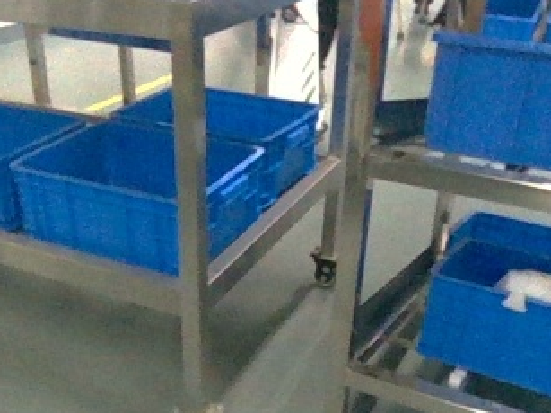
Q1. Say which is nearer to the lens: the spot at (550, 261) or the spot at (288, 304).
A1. The spot at (550, 261)

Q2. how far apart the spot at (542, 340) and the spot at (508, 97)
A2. Approximately 0.44 m

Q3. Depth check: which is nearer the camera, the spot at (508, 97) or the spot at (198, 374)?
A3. The spot at (508, 97)

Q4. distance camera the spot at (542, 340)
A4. Approximately 1.25 m

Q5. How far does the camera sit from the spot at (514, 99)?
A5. Approximately 1.09 m

